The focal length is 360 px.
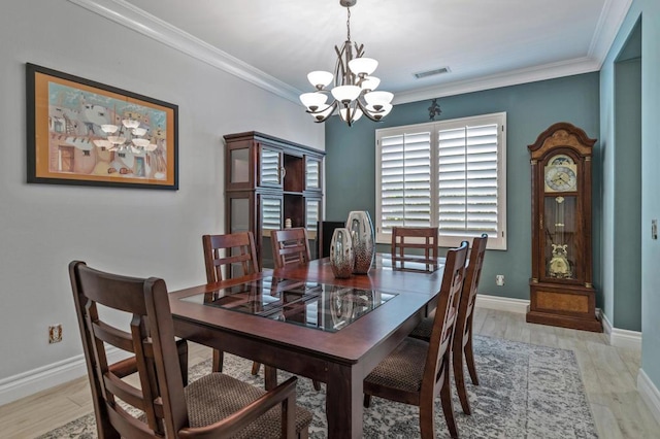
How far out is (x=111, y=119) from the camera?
2705 mm

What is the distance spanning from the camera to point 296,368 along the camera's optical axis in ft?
3.72

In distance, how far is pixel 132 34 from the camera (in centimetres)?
286

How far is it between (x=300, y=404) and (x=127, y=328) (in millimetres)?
1660

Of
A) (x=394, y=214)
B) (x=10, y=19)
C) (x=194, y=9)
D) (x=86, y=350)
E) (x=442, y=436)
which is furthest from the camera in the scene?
(x=394, y=214)

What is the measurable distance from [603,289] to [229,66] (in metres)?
4.43

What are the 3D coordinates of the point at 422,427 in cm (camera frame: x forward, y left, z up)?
(150, -39, -87)

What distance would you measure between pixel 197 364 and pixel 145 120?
78.5 inches

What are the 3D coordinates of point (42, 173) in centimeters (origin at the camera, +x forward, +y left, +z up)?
(233, 187, 30)

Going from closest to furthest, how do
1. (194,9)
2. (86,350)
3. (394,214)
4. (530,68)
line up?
(86,350), (194,9), (530,68), (394,214)

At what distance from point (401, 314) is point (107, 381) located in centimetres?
101

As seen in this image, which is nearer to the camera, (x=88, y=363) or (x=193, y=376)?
(x=88, y=363)

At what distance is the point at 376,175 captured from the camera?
493 centimetres

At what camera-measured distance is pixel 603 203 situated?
11.8 feet

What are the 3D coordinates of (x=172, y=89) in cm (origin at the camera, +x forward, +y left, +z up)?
(319, 140, 116)

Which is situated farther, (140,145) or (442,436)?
(140,145)

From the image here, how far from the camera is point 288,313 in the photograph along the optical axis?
1423 millimetres

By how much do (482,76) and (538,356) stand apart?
10.0 ft

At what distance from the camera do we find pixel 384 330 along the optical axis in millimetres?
1249

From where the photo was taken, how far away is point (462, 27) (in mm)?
3062

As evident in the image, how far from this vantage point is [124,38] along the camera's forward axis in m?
2.80

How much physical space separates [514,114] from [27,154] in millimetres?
4503

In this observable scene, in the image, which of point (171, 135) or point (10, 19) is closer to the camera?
point (10, 19)
